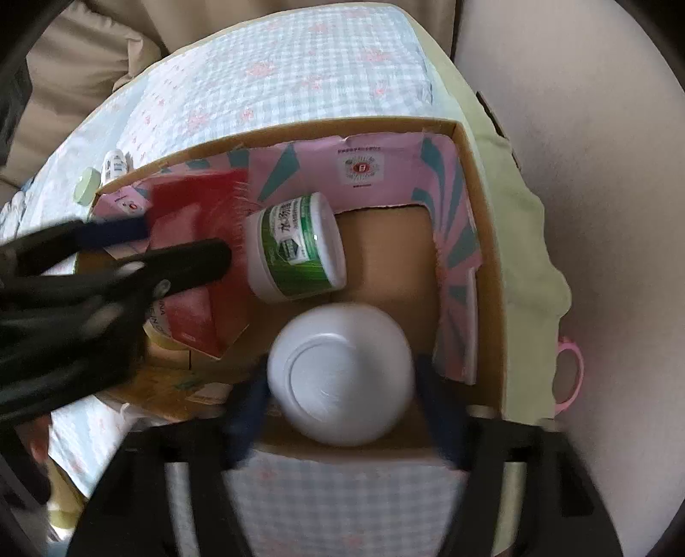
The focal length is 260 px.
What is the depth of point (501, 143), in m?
0.236
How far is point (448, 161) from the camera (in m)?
0.135
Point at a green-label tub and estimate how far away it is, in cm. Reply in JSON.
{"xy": [300, 249], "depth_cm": 14.6}
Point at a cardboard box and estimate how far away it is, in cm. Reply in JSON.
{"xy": [482, 240], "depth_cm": 10.6}
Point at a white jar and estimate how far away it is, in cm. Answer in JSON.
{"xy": [343, 373], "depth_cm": 9.4}
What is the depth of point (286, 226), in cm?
14.7
